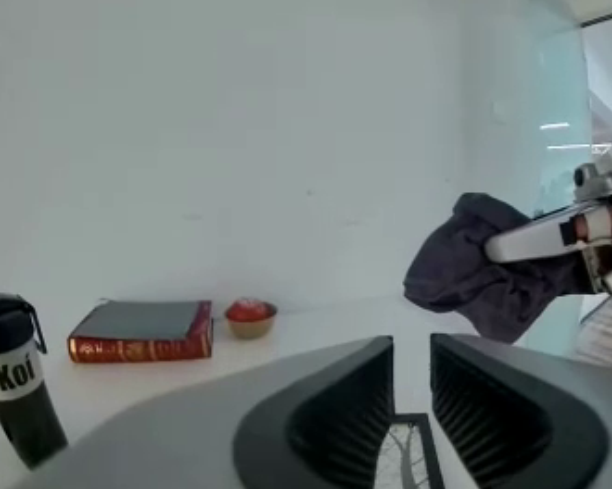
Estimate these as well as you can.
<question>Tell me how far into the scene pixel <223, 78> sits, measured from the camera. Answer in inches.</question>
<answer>25.2 inches, roughly.</answer>
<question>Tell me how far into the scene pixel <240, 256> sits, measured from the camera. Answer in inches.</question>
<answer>28.9 inches, roughly.</answer>
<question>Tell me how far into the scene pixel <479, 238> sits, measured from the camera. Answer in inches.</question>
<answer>8.2 inches, roughly.</answer>
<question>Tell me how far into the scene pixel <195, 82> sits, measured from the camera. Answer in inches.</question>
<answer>24.8 inches, roughly.</answer>
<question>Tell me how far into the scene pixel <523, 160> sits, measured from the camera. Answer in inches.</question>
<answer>36.5 inches, roughly.</answer>
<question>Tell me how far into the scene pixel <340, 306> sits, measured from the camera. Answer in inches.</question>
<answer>31.8 inches, roughly.</answer>
